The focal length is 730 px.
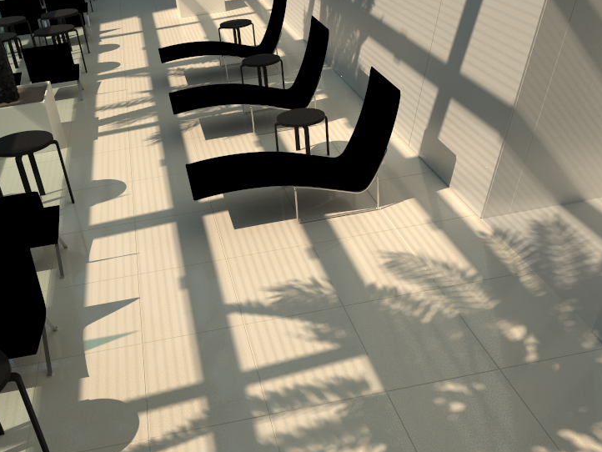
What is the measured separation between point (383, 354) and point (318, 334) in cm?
57

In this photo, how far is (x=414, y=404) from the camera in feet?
15.7

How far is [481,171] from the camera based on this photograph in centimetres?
712

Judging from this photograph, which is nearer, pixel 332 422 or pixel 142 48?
pixel 332 422

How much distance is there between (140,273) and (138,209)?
4.68 feet

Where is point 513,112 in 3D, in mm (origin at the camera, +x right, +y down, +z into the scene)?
(1853, -973, 6680)

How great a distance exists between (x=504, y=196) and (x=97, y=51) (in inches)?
395

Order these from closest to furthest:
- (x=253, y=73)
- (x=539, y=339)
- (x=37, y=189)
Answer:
(x=539, y=339), (x=37, y=189), (x=253, y=73)

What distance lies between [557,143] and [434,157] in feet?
4.99

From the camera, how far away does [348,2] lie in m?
11.4

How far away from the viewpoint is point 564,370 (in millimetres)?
4979

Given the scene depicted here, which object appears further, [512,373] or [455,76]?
[455,76]

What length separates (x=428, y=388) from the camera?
4.91 m

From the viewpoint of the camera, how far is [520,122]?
22.1ft

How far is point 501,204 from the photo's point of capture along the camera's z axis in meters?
7.06

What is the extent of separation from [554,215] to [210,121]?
507cm

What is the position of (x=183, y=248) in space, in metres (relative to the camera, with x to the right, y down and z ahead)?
(-1.14, 0.22, 7.03)

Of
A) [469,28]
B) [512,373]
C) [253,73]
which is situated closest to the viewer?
[512,373]

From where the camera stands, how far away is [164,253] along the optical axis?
6.97 metres

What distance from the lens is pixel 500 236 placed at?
22.1 ft

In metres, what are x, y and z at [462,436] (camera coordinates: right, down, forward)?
(1.02, 1.32, 4.47)

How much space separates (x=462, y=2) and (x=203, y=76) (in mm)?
5615
